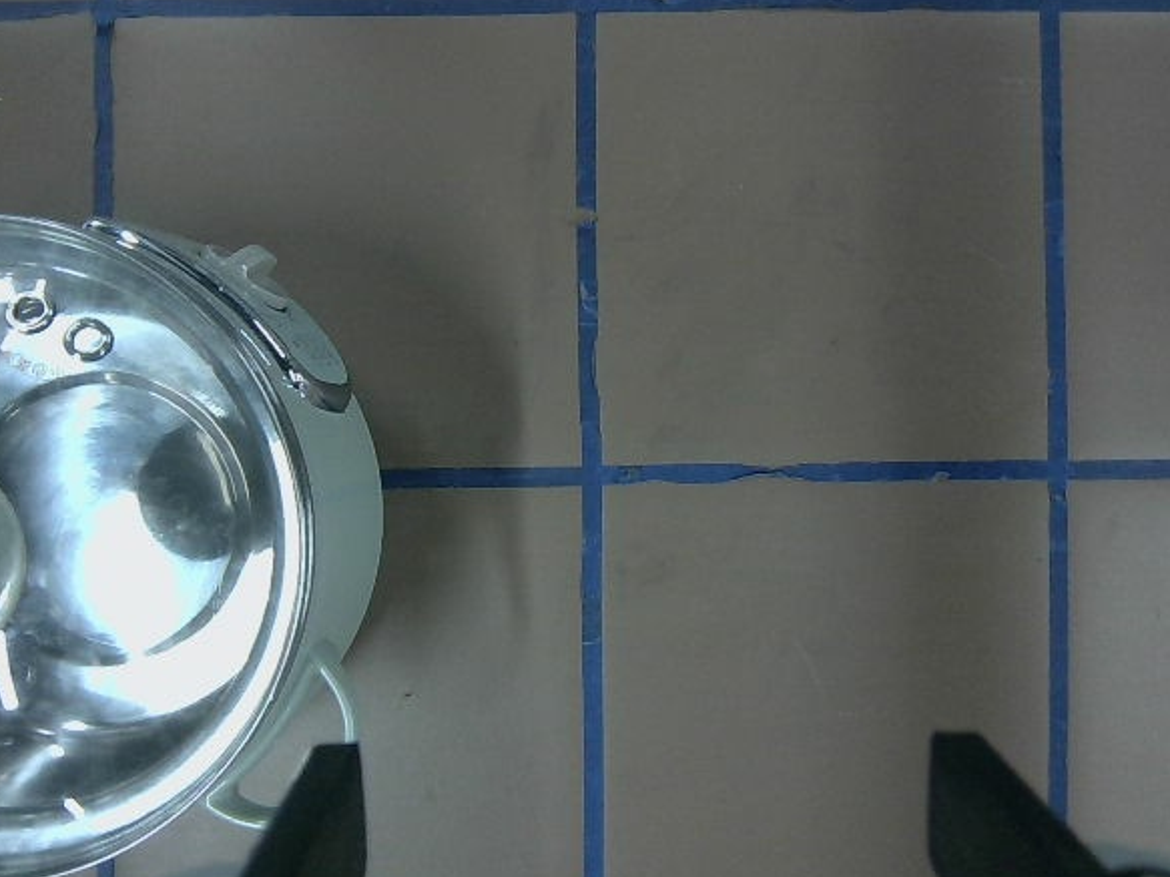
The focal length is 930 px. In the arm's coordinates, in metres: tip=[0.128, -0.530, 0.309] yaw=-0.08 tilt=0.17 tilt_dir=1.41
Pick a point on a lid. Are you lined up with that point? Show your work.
Lid: at (117, 510)
Where the gripper would land: (589, 573)
Error right in the picture ≈ -0.205 m
Error up in the picture ≈ 0.039 m
Picture right, in the arm's axes = (cos(yaw), sin(yaw)) = (cos(-0.08), sin(-0.08)) = (0.997, -0.080)
Picture up, in the arm's axes = (-sin(yaw), cos(yaw)) = (0.080, 0.997)
Move = error right × picture right + error up × picture up = -0.205 × (0.997, -0.080) + 0.039 × (0.080, 0.997) = (-0.201, 0.055) m
New position = tip + move = (0.128, -0.530) + (-0.201, 0.055) = (-0.073, -0.475) m
Distance to move = √((-0.201)² + 0.055²) = 0.208 m
Lined up (within 0.02 m)? 0.208 ≥ 0.02, so no
